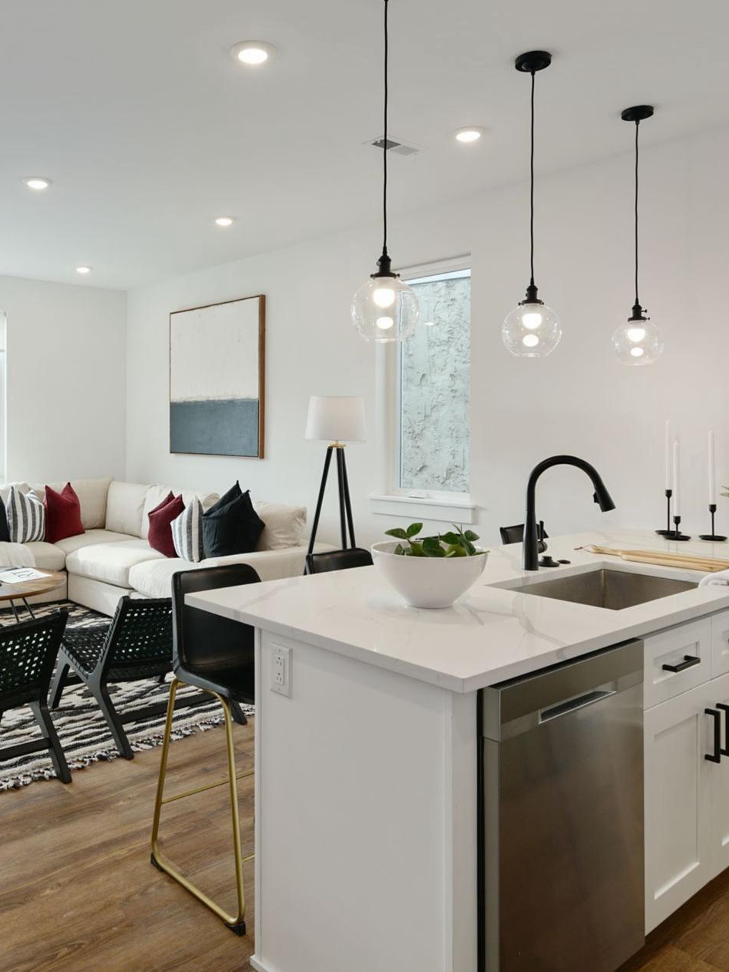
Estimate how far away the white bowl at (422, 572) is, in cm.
199.1
